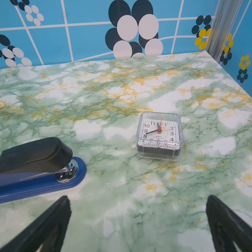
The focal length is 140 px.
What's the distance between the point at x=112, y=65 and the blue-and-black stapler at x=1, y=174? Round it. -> around 30 cm
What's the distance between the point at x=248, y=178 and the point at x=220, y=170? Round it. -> around 3 cm
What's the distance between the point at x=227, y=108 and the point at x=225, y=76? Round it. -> around 10 cm
